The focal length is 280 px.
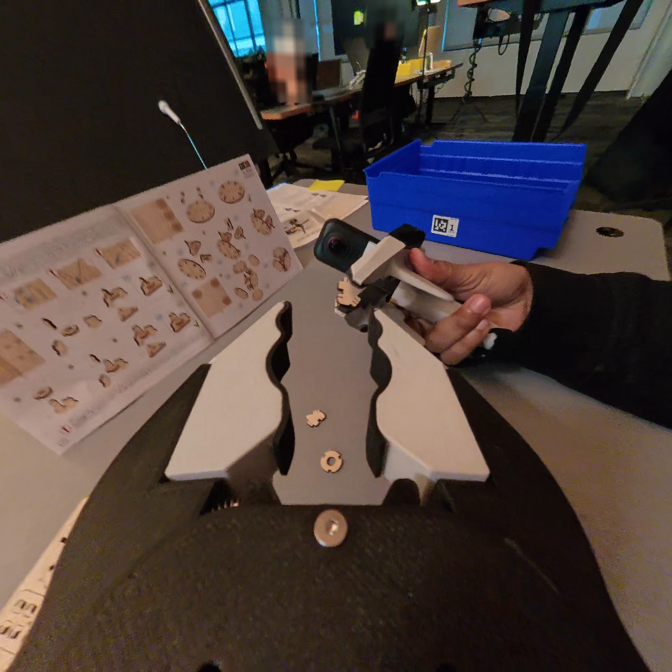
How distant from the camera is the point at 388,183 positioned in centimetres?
45.0

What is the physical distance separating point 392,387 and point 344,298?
73 millimetres

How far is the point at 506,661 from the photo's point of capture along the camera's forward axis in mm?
37

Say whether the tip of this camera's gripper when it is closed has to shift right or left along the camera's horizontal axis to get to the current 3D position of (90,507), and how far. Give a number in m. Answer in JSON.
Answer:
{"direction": "left", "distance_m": 0.049}

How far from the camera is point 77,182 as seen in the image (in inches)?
10.60

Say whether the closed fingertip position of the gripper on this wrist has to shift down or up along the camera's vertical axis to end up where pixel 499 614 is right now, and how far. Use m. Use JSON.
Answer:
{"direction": "down", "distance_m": 0.055}

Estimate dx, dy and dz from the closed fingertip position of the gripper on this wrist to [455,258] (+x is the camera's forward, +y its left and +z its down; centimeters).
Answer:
(28.3, -18.5, -10.5)

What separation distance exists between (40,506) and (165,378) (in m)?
0.136

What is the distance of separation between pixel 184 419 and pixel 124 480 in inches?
0.69

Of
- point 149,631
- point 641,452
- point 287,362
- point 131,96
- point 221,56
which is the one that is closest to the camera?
point 149,631

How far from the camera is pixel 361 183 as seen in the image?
254.0 cm

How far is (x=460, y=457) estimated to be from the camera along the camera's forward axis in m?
0.066

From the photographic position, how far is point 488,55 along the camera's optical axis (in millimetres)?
4615

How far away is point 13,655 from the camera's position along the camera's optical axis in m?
0.171

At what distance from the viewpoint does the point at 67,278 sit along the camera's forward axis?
10.17 inches

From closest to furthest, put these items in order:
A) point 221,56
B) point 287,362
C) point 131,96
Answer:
point 287,362 < point 131,96 < point 221,56

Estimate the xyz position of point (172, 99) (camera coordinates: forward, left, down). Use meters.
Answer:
(0.322, 0.186, -0.270)

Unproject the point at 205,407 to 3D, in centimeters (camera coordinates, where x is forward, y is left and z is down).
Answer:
(7.8, 3.6, 2.0)

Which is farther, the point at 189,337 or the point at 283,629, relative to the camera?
the point at 189,337

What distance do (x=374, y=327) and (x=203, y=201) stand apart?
1.032 ft

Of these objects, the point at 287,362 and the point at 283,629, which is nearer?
the point at 283,629

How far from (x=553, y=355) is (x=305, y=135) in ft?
9.835

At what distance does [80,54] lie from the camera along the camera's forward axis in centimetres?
26.7

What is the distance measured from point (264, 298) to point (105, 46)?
0.292 m

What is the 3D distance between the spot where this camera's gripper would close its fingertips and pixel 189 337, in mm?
252

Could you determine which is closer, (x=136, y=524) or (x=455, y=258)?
(x=136, y=524)

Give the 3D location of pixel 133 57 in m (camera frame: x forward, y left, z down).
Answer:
(0.295, 0.212, -0.292)
